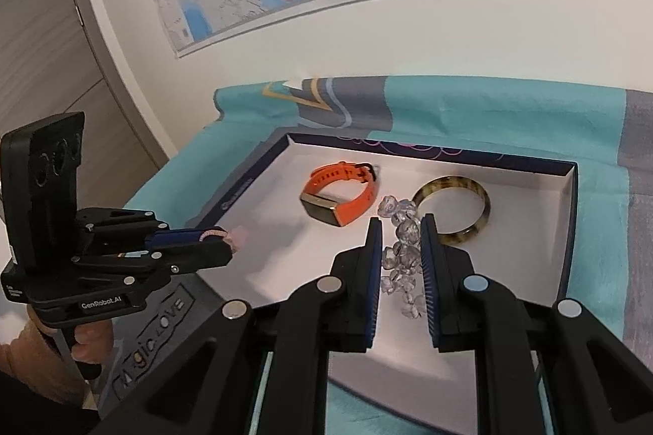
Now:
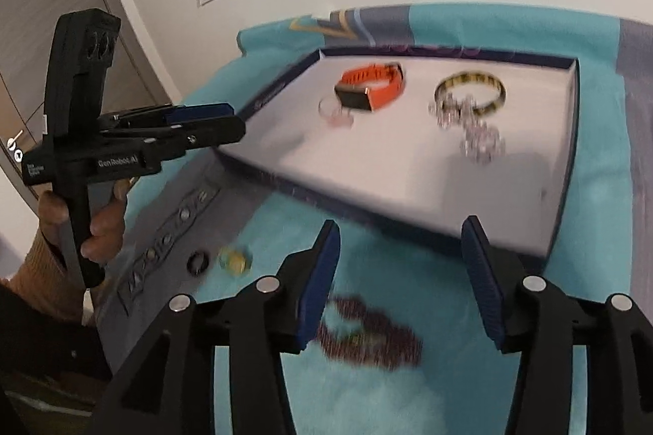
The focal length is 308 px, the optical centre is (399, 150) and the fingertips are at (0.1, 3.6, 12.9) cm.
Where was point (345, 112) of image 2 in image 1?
[313, 221]
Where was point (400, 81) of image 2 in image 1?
[372, 186]
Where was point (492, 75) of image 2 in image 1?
[475, 182]
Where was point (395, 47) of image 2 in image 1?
[367, 138]
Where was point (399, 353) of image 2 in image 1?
out of view
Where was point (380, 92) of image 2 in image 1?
[348, 207]
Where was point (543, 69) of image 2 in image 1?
[536, 173]
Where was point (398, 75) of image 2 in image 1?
[370, 178]
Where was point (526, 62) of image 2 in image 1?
[516, 167]
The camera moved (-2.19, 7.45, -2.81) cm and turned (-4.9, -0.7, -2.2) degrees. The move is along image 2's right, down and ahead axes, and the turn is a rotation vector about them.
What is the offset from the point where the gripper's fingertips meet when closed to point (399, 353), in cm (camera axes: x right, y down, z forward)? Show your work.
Match in image 1: out of view, so can't triangulate
Depth ≈ 12.5 cm
Right of the camera ≈ 0.0 cm
Down from the camera ≈ 9.8 cm
Offset = (right, down, depth) - fingertips = (0.0, 9.8, 12.5) - (0.1, 3.6, 12.9) = (-0.1, 6.2, -0.4) cm
Would closing now pinch that exact spot? no
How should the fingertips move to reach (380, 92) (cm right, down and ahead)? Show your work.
Match in image 1: (348, 207)
Lens distortion: small
Corrected for the turn = (348, 207) rotated by (4.9, 0.7, 2.2) degrees = (351, 178)
Parallax in y = 178 - 92 = 86 px
Pixels from centre = 178 - 150 = 28 px
Depth = (focal length * move down - pixels from centre * move ahead) / parallax = (308 * 7.45 - 28 * (-2.81)) / 86 = (2294.6 - (-78.68)) / 86 = 2373.28 / 86 = 27.6 cm
Right of the camera = (x - centre x) * depth / focal length = (380 - 399) * 27.6 / 308 = -1.7 cm
Down from the camera = (y - centre y) * depth / focal length = (92 - 150) * 27.6 / 308 = -5.2 cm
Offset = (right, down, depth) - fingertips = (-1.7, -5.2, 27.6) - (0.1, 3.6, 12.9) = (-1.8, -8.8, 14.7) cm
Would closing now pinch that exact spot? no
